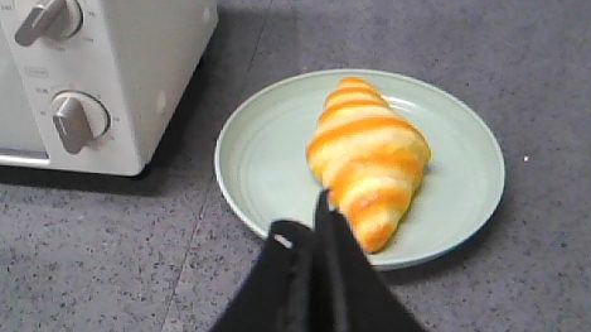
**In the camera's view, shifting the gripper which way, right or left, would widen the sideways gap to the bread at pixel <366, 159>? Format: JSON**
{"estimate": "left"}

**Which direction, right or left, do you sweep the bread at pixel <366, 159> to get it closer to the gripper, as the camera sees it? Format: JSON**
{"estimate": "left"}

